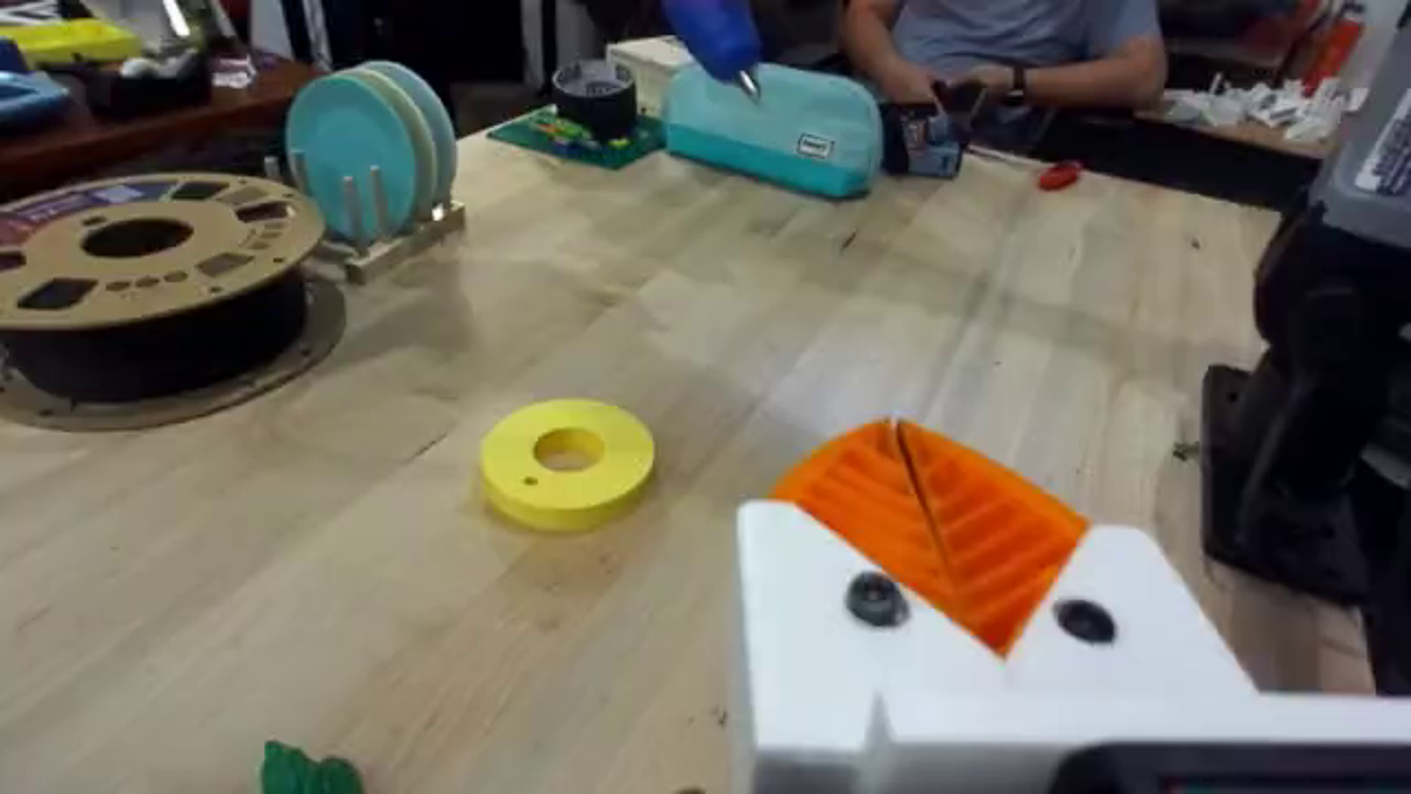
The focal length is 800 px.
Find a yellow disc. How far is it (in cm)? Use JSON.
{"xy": [565, 451], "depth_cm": 43.2}
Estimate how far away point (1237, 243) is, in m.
0.747
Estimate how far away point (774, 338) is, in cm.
55.1
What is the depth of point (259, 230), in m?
0.482
